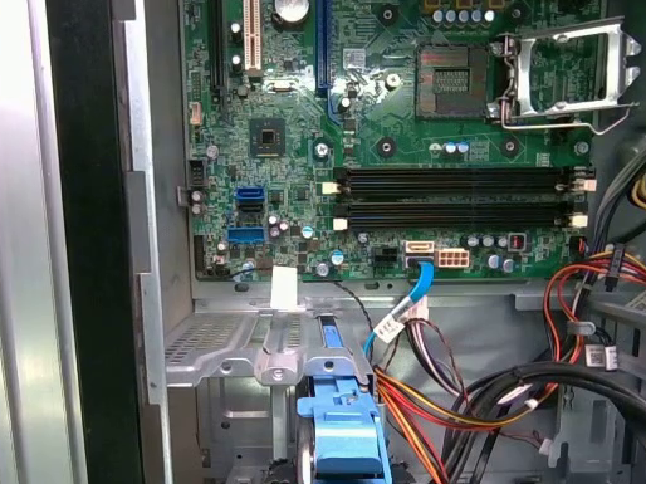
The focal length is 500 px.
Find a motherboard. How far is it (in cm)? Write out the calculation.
Location: (355, 155)
Opposite edges: (187, 137), (591, 137)
Size in pixels = 591 - 187 = 404 px
Real size: about 24.1 cm
Depth = focal length * real size / size in pixels = 500 * 24.1 / 404 = 29.8 cm
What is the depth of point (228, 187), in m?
0.299
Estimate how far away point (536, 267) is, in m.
0.307
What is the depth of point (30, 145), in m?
0.315
